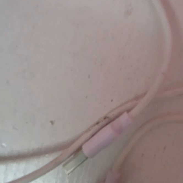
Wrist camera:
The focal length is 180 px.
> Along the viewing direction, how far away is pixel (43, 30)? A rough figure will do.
Its depth is about 0.09 m.
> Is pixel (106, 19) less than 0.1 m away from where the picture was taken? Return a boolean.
True
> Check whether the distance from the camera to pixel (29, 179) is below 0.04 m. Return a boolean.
False
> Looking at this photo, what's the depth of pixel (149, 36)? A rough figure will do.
I'd say 0.08 m.
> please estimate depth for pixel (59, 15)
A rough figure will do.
Approximately 0.09 m.
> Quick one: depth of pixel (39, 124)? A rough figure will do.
The depth is 0.09 m.
